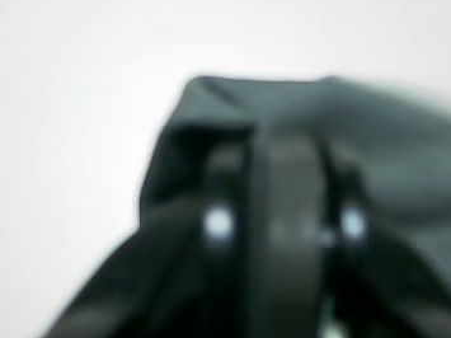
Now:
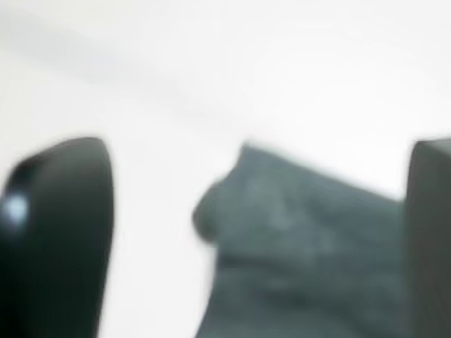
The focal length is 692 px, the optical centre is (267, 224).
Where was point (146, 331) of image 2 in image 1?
out of view
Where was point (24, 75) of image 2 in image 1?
out of view
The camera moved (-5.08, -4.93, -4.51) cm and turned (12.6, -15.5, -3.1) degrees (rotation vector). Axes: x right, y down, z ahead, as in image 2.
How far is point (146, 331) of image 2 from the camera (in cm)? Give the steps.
Match in image 1: out of view, so can't triangulate
Depth ~ 30.1 cm
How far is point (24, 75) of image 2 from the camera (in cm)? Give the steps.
Match in image 1: out of view, so can't triangulate
Depth ~ 39.8 cm
